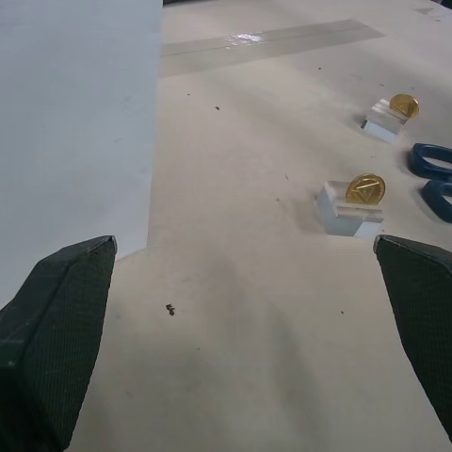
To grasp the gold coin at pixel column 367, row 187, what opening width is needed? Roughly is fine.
2 cm
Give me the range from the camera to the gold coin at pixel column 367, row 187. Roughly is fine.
22 cm
